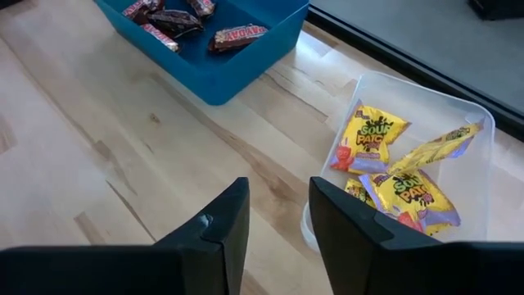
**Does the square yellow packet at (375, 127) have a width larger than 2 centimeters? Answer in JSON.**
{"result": true}

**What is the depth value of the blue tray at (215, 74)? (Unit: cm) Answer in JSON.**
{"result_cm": 27.9}

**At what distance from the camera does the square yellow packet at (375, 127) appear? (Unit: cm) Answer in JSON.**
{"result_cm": 28.2}

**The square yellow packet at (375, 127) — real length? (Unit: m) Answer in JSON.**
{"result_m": 0.072}

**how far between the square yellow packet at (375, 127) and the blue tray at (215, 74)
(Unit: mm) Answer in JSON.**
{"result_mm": 177}

